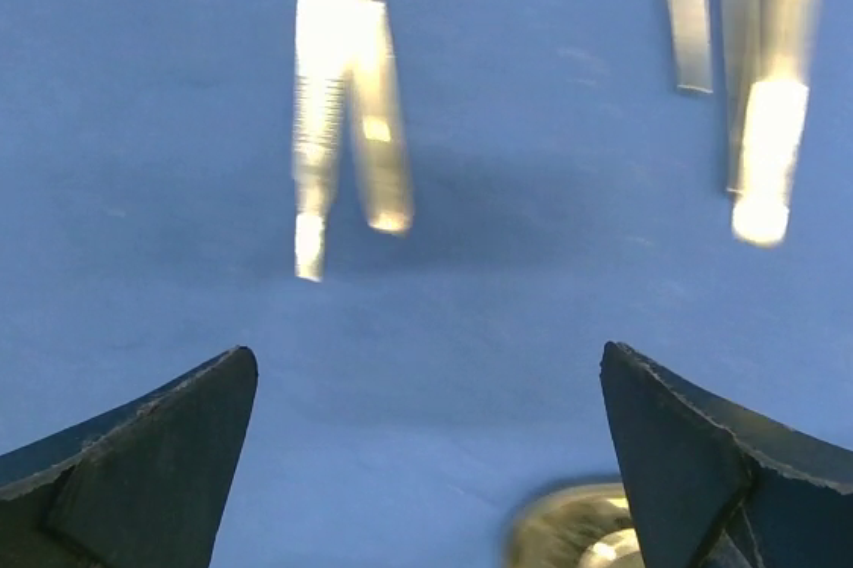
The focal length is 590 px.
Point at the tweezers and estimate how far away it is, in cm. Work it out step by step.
Position in the image: (346, 55)
Opposite edges: (297, 84), (397, 81)
Size in pixels = √((397 - 297)² + (84 - 81)²) = 100 px
Physical size ≈ 3.0 cm
Distance = focal length × physical size / size in pixels = 590 × 3.0 / 100 = 17.7 cm
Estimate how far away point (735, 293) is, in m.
0.21
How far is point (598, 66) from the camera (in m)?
0.18
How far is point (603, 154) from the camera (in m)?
0.19
